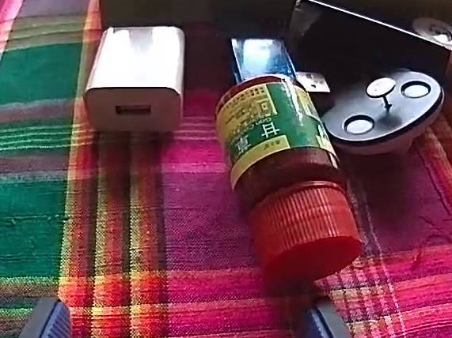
**Question:** which direction does the black-topped round gadget need to be dragged to reach the white adapter, right or left?
**Answer:** left

**Question:** Is the white adapter narrow enough for the fingers, given they open to 0.013 m?
**Answer:** no

